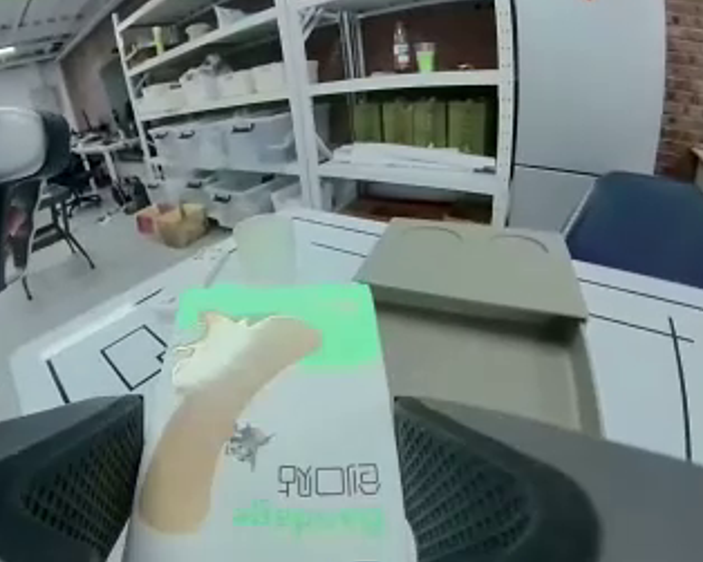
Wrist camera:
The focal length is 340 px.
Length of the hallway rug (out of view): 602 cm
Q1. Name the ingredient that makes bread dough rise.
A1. Yeast

Q2. Report the point-to-point distance between the container located at x=507, y=343 and pixel x=350, y=113. Use m. A rough figure will do. Just the number.
A2. 2.0

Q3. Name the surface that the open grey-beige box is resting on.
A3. A white table with black lines

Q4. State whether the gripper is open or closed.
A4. The gripper is partly open, with its two jaws on either side of a white and green package.

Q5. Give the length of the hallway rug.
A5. 602 cm

Q6. Checking: how far is pixel x=350, y=113 from my camera right now in m? A rough figure will do. Just the number.
A6. 2.0

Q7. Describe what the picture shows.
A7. A robot gripper's dark jaws are on either side of a white and green package above a white table with black lines, with a grey-beige box, a blue chair and storage shelves beyond.

